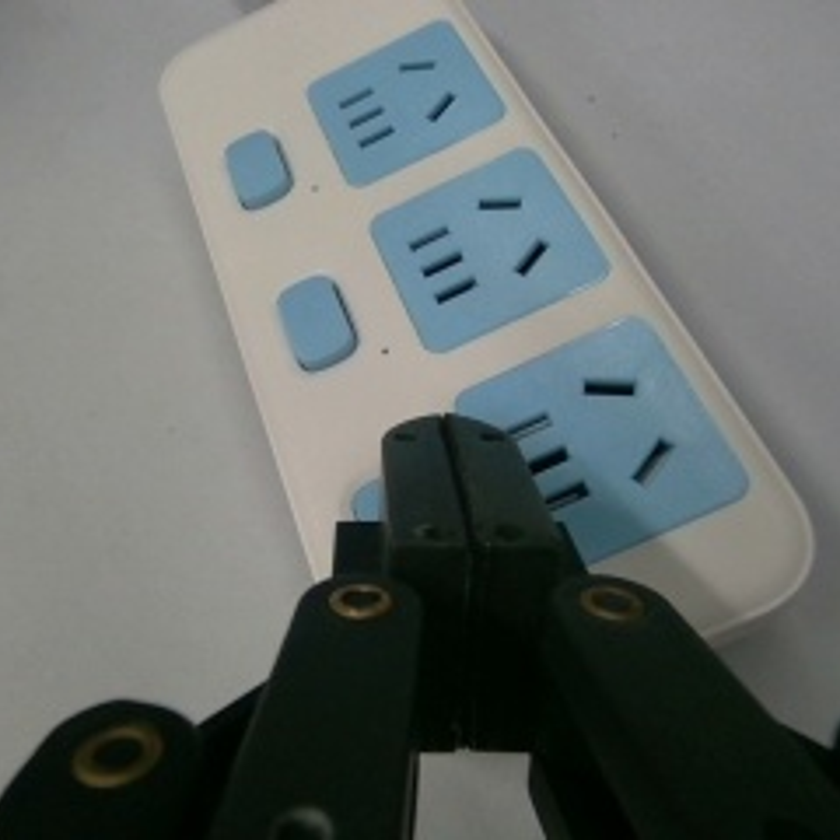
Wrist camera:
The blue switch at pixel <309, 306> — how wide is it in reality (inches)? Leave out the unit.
0.5
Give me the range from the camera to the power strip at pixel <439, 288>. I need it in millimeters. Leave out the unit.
135
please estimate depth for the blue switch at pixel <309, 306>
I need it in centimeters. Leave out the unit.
14.0
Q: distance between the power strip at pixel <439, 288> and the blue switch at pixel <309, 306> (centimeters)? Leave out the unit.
2.4
